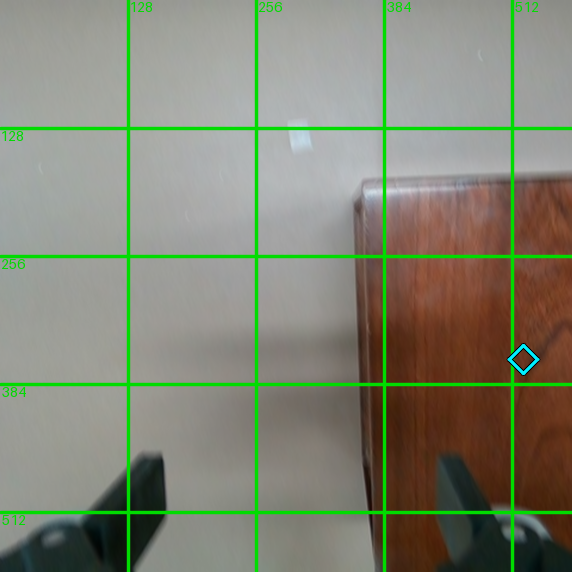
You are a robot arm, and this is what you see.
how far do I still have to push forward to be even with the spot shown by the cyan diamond 21 centimetres.
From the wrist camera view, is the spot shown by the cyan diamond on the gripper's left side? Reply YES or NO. NO.
